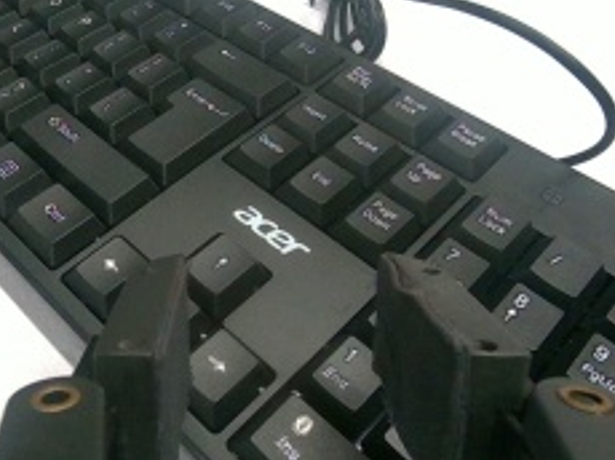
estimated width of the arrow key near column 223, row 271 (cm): 1.8
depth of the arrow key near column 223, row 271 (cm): 14.1
